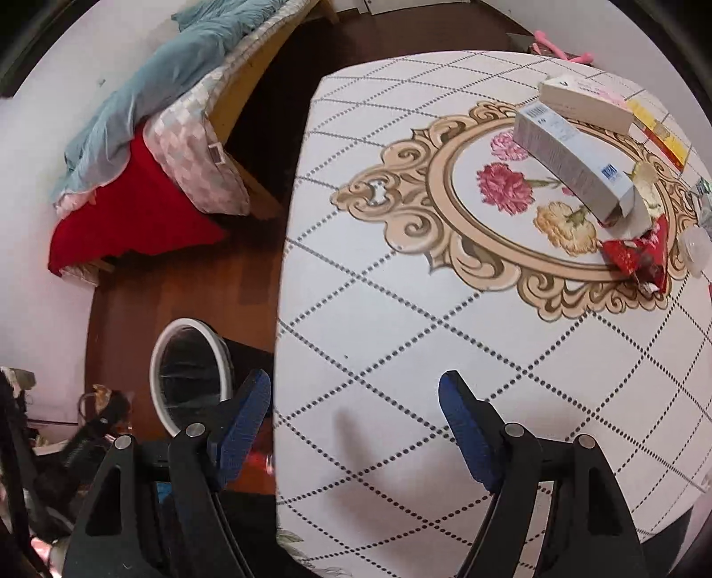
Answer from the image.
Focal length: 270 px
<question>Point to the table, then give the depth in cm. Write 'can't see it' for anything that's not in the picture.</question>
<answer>(401, 333), 17.2 centimetres</answer>
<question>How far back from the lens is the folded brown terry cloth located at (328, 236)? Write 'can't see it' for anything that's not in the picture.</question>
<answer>can't see it</answer>
